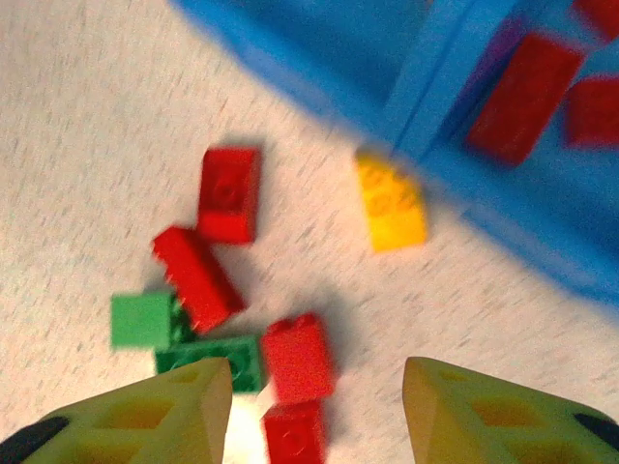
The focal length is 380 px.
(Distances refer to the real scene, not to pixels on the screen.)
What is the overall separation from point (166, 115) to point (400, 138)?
17.4 centimetres

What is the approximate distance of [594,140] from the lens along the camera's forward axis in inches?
7.65

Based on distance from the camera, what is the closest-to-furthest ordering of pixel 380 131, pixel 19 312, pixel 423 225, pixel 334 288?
1. pixel 380 131
2. pixel 423 225
3. pixel 334 288
4. pixel 19 312

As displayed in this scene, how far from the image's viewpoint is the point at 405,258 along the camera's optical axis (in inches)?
8.91

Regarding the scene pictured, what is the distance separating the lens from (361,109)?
0.595 ft

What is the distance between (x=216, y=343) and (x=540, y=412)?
0.18m

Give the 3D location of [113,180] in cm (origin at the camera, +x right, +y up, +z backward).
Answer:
(-14.0, 3.9, -26.6)

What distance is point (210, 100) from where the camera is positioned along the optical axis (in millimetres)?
258

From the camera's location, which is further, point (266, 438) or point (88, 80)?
point (88, 80)

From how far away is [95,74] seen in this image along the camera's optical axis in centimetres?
27.6

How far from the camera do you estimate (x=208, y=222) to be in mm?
229

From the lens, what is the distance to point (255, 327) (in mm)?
239

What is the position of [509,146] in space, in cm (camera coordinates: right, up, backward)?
(10.4, 4.7, -19.6)

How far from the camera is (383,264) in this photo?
8.99 inches

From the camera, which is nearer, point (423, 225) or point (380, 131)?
point (380, 131)

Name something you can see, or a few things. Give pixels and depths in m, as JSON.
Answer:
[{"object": "yellow lego", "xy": [390, 205], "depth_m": 0.211}]

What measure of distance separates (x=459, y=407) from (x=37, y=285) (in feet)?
1.00

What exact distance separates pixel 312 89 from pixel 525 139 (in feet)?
0.37
